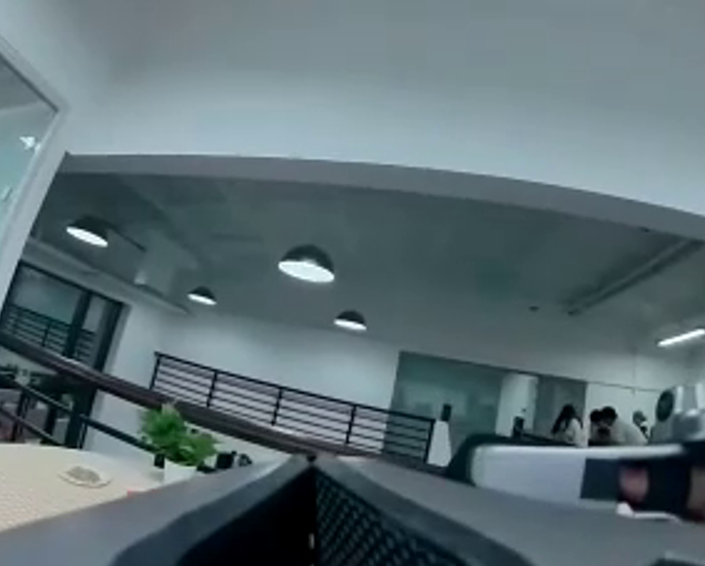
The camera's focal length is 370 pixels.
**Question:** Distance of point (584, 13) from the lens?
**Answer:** Roughly 173.1 cm.

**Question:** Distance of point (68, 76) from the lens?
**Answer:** Roughly 169.7 cm.

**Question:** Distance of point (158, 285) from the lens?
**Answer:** Roughly 501.7 cm.

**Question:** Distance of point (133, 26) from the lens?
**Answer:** Roughly 204.4 cm.

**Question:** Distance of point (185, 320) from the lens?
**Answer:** Roughly 757.4 cm.

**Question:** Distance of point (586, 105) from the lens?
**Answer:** Roughly 155.9 cm.

